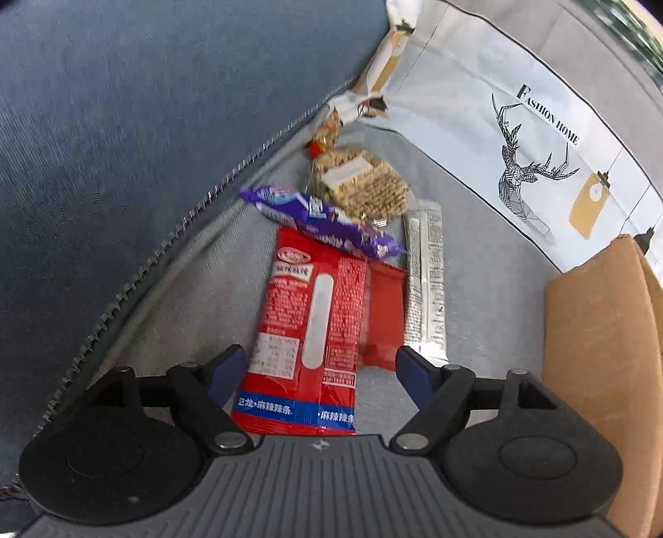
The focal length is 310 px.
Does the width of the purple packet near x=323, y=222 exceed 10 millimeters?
yes
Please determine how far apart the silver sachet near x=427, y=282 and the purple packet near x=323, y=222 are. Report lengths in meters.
0.093
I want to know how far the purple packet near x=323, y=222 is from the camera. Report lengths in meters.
0.193
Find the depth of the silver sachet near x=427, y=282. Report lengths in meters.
0.224
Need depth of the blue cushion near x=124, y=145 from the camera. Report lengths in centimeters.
8.0
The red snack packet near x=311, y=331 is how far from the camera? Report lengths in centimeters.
16.6
